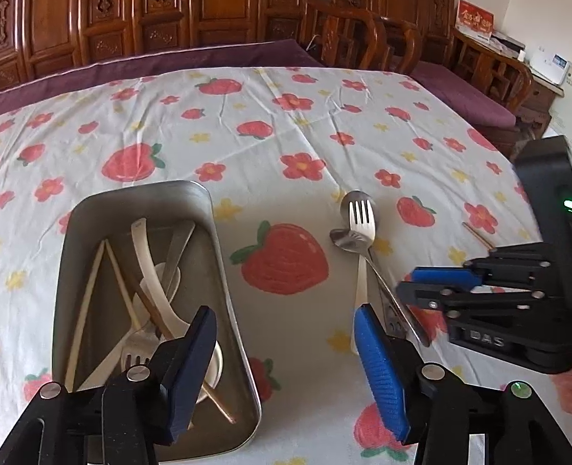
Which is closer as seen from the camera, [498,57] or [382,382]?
[382,382]

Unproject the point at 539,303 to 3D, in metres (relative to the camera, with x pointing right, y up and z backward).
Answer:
(0.135, -0.037, -0.124)

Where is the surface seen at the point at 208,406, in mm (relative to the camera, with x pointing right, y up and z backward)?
(-53, -119, -187)

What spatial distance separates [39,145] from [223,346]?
0.425m

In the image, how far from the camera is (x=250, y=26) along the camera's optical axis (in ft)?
3.412

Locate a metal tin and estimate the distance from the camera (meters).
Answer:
(83, 213), 0.225 meters

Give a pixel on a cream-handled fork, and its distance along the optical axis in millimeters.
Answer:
(355, 216), 304 millimeters

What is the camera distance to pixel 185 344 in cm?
9.5

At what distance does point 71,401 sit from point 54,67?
1361mm

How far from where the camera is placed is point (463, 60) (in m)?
1.210

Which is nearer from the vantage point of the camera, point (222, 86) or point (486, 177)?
point (486, 177)

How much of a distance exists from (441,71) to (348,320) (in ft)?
4.543

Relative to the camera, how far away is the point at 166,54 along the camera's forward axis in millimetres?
937

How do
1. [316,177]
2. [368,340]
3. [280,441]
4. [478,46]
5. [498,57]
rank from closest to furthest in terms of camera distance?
[368,340]
[280,441]
[316,177]
[498,57]
[478,46]

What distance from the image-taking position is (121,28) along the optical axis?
88.2 centimetres

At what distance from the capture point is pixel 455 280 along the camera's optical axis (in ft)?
0.654

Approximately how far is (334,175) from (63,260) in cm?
29.8

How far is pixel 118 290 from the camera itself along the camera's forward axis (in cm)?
23.3

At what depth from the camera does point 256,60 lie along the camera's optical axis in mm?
931
